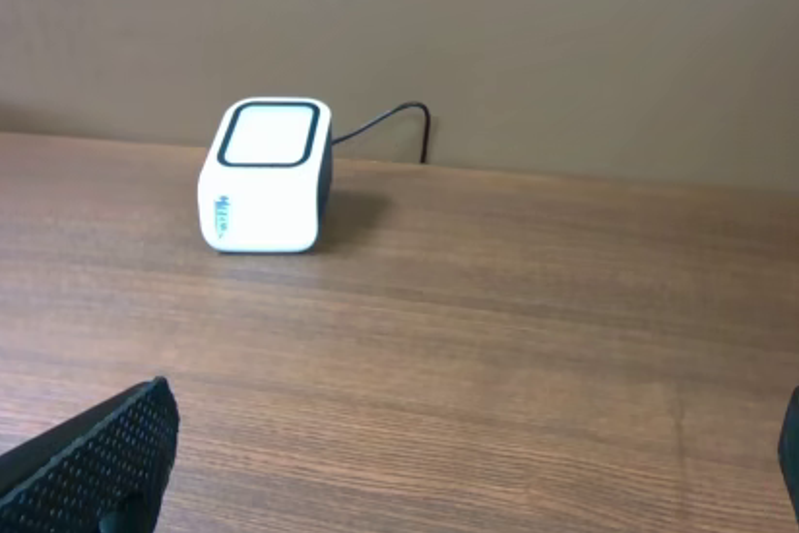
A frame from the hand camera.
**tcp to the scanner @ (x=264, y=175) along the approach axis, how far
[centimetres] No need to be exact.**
36 centimetres

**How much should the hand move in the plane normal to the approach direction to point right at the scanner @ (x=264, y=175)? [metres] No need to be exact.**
left: 0.16 metres, down: 0.12 metres

